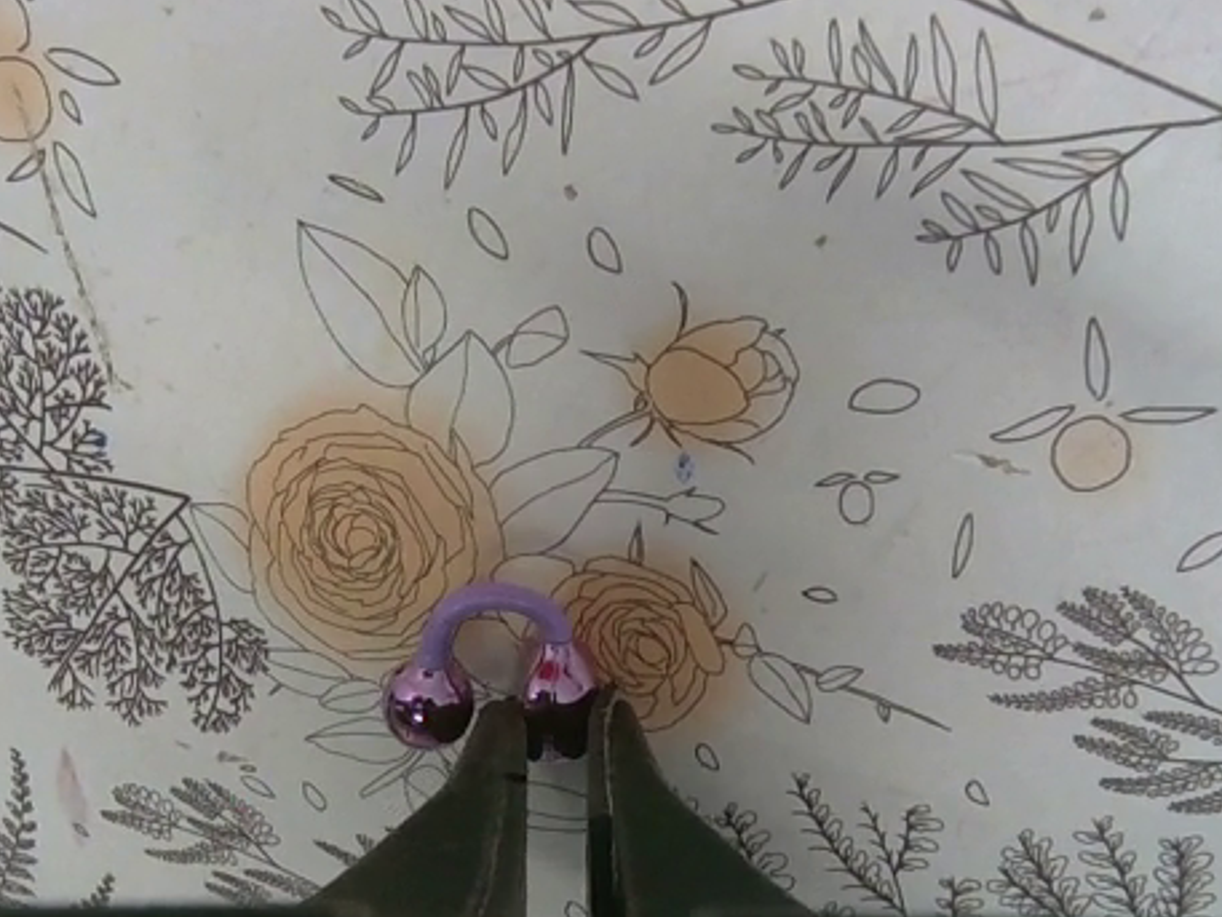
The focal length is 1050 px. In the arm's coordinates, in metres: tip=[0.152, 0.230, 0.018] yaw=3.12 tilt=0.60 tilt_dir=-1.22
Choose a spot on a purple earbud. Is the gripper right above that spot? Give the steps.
Purple earbud: at (426, 704)
Where the gripper would land: (575, 703)
Error right in the picture ~ -0.019 m
Error up in the picture ~ 0.004 m
Picture right, in the arm's axes = (cos(yaw), sin(yaw)) = (cos(3.12), sin(3.12)) = (-1.000, 0.022)
Picture up, in the arm's axes = (-sin(yaw), cos(yaw)) = (-0.022, -1.000)
Move = error right * picture right + error up * picture up = -0.019 * (-1.000, 0.022) + 0.004 * (-0.022, -1.000) = (0.019, -0.004) m
Goal = tip + move = (0.152, 0.230) + (0.019, -0.004) = (0.171, 0.226) m
Length of the move = sqrt(0.019**2 + (-0.004)**2) = 0.019 m
Lined up (within 0.02 m)? 0.019 < 0.02, so yes
